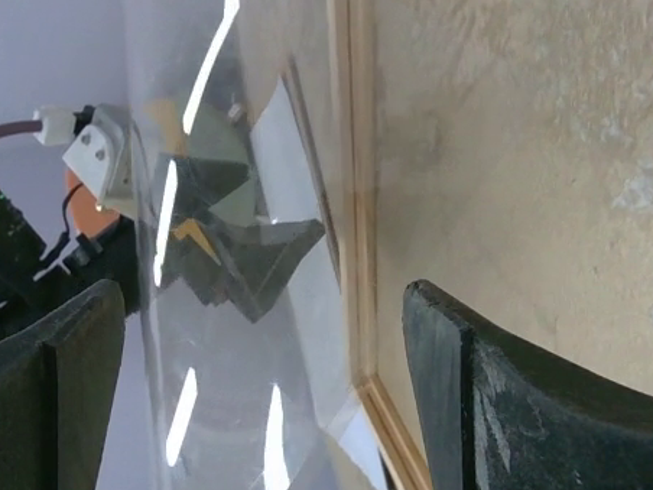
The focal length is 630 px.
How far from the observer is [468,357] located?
0.10 meters

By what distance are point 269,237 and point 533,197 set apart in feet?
0.71

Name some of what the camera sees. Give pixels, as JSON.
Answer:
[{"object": "pane", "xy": [252, 275]}]

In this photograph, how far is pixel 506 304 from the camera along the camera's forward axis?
0.943 ft

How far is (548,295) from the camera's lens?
0.25 m

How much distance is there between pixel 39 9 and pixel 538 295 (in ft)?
2.11

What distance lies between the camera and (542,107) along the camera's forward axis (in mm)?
225

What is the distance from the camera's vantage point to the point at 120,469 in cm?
86.7

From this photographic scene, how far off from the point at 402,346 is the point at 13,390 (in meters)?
0.38

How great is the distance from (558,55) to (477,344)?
14.2 centimetres

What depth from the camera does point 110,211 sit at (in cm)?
38.8

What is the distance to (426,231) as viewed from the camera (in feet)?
1.16

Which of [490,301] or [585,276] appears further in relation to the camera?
[490,301]

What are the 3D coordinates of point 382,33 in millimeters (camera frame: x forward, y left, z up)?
(343, -30, 115)

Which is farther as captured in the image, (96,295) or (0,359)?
(96,295)

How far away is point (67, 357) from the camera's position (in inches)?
4.02

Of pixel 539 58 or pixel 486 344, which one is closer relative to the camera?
pixel 486 344

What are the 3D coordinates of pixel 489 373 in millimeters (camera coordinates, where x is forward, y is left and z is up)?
(96, -24, -19)
